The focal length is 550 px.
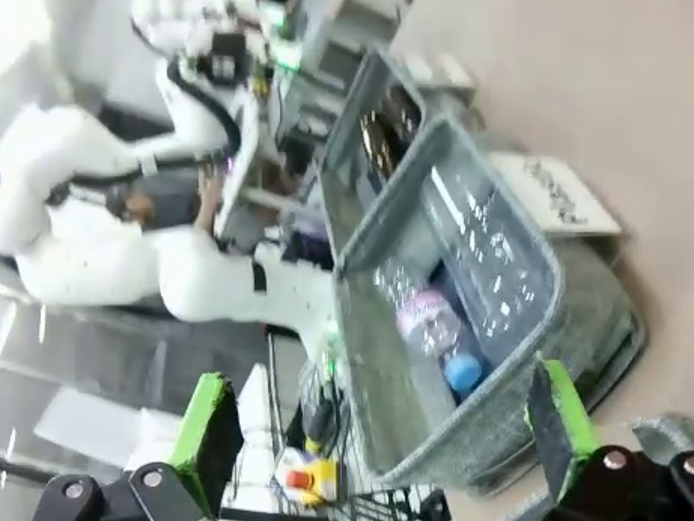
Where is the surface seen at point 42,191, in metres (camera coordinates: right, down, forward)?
(-0.512, -0.109, 0.816)

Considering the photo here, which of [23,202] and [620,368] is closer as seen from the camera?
[620,368]

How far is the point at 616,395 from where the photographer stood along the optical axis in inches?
13.49

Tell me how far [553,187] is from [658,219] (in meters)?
0.085

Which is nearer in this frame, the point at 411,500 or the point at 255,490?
the point at 411,500

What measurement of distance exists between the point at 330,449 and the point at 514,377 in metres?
0.752

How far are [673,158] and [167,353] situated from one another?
3924 mm

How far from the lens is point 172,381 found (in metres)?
3.685

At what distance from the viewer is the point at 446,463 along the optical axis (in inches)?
14.23

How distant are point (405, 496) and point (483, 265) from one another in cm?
49.0

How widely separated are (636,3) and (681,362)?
0.305 m

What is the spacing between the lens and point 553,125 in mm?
472

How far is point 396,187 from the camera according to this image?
557mm

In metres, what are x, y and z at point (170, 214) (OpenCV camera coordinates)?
(-0.981, -0.249, 2.929)

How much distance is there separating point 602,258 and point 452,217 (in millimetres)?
152

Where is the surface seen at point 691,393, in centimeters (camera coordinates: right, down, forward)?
(21.4, 8.6, 28.7)

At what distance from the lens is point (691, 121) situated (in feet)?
1.072

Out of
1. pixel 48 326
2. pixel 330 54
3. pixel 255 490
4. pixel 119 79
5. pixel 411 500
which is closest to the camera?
pixel 411 500

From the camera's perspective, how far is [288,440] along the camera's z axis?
44.17 inches

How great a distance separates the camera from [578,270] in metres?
0.321

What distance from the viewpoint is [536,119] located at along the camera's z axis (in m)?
0.498

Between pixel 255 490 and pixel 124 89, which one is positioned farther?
pixel 124 89

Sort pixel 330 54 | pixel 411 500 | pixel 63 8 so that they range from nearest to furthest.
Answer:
pixel 411 500
pixel 330 54
pixel 63 8
